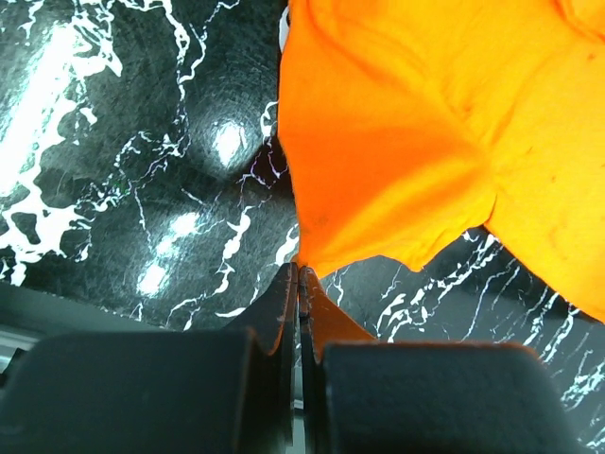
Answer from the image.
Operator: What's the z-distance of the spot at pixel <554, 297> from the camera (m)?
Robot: Roughly 0.36 m.
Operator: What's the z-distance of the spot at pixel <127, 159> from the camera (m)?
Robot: Roughly 0.18 m.
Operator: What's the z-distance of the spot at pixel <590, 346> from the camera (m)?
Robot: Roughly 0.43 m.
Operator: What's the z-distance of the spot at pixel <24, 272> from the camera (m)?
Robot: Roughly 0.18 m.
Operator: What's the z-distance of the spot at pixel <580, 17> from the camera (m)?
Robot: Roughly 0.24 m.
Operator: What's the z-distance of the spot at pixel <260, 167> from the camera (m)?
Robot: Roughly 0.21 m.
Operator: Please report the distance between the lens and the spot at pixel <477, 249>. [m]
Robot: Roughly 0.30 m.
